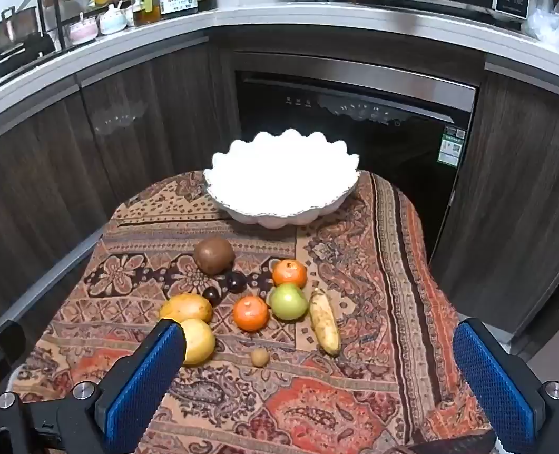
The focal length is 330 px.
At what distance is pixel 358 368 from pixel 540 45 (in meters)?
0.58

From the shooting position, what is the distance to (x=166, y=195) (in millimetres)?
672

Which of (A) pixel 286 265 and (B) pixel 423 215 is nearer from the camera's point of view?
(A) pixel 286 265

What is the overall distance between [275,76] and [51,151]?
533mm

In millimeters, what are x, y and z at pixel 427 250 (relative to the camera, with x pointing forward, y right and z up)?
(757, 370, -60)

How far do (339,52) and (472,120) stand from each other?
11.90 inches

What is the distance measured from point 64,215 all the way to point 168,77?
0.39 meters

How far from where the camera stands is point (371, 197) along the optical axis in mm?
605

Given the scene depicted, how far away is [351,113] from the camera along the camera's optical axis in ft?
2.19

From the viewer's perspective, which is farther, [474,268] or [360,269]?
[474,268]

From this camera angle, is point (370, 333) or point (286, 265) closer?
point (370, 333)

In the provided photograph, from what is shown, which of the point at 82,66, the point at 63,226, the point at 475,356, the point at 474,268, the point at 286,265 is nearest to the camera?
the point at 475,356

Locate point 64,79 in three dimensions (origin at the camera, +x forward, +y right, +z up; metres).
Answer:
(0.481, -0.426, 0.278)

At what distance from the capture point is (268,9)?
0.59 meters

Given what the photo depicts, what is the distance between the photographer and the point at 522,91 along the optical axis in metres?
0.41

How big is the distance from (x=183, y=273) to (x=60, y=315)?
0.763ft

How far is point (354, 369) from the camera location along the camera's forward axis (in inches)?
14.05

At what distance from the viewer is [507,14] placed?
469mm

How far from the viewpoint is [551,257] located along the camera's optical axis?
0.54 metres

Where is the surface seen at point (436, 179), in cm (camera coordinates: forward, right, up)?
(63.3, 33.3, 10.2)

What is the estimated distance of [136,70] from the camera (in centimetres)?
60.8

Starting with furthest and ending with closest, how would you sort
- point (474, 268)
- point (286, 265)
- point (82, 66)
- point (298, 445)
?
point (474, 268), point (82, 66), point (286, 265), point (298, 445)

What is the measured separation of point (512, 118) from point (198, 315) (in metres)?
0.61
